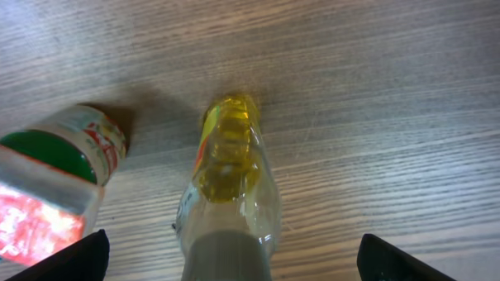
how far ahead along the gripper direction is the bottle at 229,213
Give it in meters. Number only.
0.006
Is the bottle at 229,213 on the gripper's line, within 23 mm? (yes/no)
Yes.
